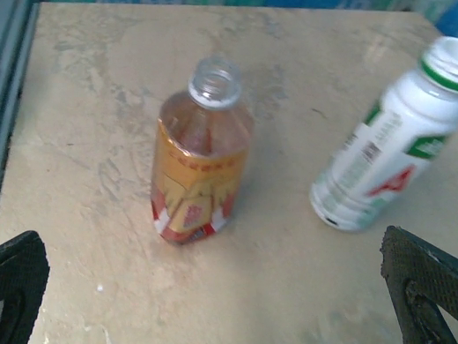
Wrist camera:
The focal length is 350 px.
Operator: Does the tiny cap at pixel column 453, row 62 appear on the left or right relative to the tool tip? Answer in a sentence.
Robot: For alignment with the tiny cap at pixel column 453, row 62, the direction of travel is right.
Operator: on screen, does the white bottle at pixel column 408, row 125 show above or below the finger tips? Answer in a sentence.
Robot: The white bottle at pixel column 408, row 125 appears above the finger tips in the photo.
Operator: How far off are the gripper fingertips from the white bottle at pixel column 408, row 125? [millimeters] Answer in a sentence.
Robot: The white bottle at pixel column 408, row 125 lies roughly 204 mm from the fingertips.
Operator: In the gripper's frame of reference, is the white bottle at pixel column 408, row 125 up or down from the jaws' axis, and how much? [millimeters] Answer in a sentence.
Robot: The gripper's vertical error to the white bottle at pixel column 408, row 125, expressed in its own frame, is 36 mm down.
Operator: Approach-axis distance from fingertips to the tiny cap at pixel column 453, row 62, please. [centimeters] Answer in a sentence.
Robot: Along the tool axis, the tiny cap at pixel column 453, row 62 sits beyond the tool tip by 14.2 cm.
